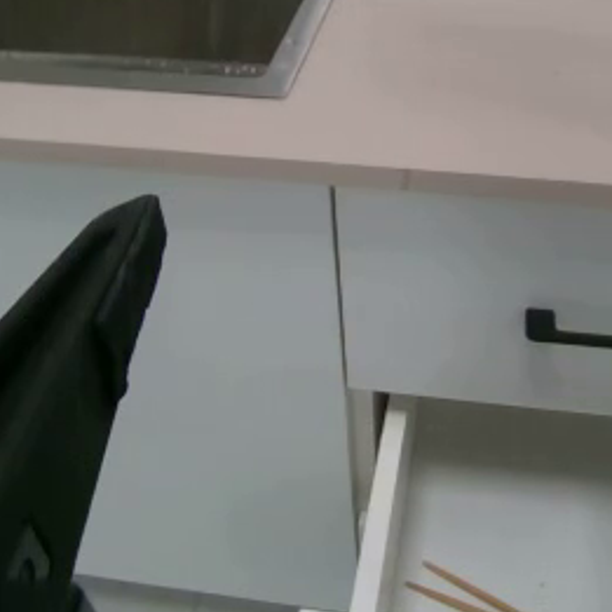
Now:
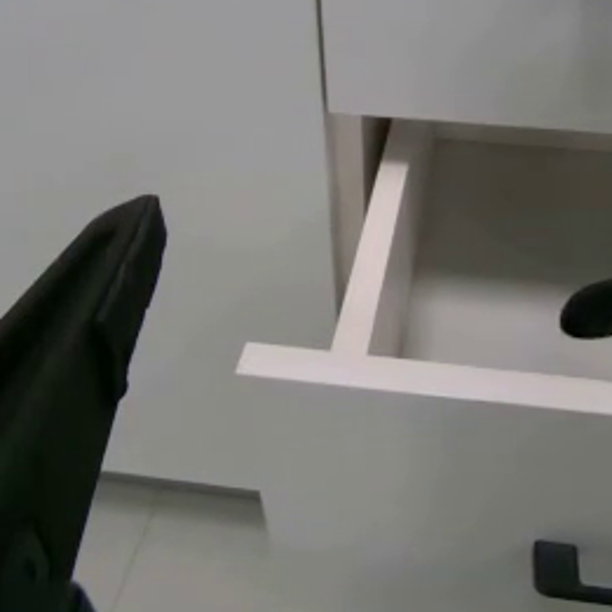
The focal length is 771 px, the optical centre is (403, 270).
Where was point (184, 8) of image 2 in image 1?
[246, 331]
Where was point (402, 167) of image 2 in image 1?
[402, 414]
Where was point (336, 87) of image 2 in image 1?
[354, 372]
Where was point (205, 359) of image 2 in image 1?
[248, 523]
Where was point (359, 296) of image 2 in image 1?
[372, 544]
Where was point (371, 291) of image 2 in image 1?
[380, 540]
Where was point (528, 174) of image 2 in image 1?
hidden
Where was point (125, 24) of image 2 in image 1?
[203, 337]
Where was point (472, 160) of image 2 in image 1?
hidden
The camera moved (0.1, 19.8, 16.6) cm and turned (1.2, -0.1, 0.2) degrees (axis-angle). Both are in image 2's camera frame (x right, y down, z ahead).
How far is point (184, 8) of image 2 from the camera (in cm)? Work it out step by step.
Match in image 1: (246, 331)
Lens distortion: small
With the camera's turn undone = (246, 331) rotated by (-1.2, 0.1, -0.2) degrees = (247, 348)
Parallax in y = 348 - 8 = 340 px
Pixels from centre = 348 - 270 = 78 px
Depth = (focal length * move down - pixels from centre * move ahead) / parallax = (771 * 19.8 - 78 * 16.6) / 340 = (15265.8 - 1294.8) / 340 = 13971 / 340 = 41.1 cm
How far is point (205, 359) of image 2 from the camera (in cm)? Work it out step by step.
Match in image 1: (248, 523)
Lens distortion: small
With the camera's turn undone = (248, 523) rotated by (-1.2, 0.1, -0.2) degrees = (249, 541)
Parallax in y = 541 - 359 = 182 px
Pixels from centre = 541 - 270 = 271 px
Depth = (focal length * move down - pixels from centre * move ahead) / parallax = (771 * 19.8 - 271 * 16.6) / 182 = (15265.8 - 4498.6) / 182 = 10767.2 / 182 = 59.2 cm
